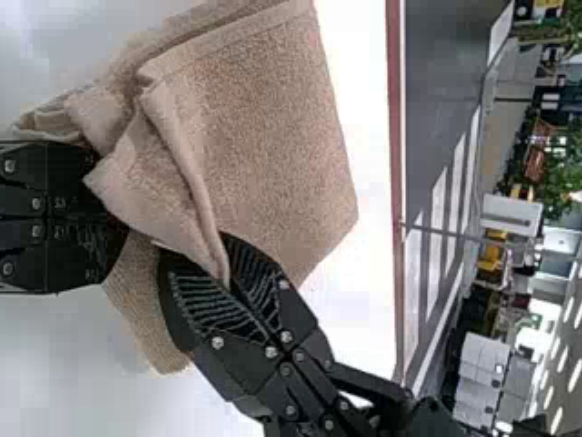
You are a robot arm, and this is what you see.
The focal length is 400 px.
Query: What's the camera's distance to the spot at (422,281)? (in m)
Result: 4.986 m.
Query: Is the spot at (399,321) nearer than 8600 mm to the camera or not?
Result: Yes.
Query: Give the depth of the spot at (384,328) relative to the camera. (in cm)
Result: 71.1 cm.
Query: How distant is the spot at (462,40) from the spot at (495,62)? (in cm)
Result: 231.5 cm.
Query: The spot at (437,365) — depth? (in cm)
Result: 739.7 cm.
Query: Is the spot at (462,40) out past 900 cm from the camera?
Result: No.
